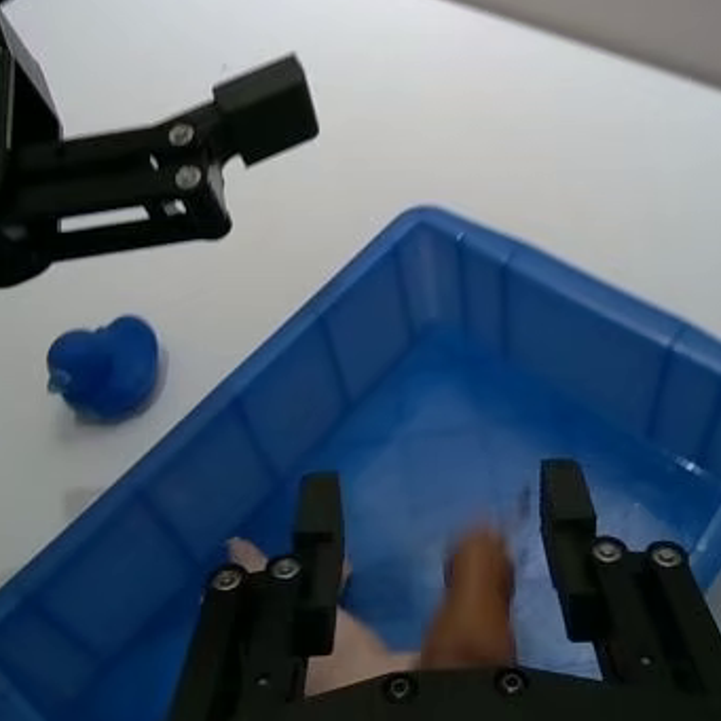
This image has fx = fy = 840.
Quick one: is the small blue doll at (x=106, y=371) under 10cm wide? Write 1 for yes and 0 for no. 1
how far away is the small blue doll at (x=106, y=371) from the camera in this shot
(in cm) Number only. 37.9
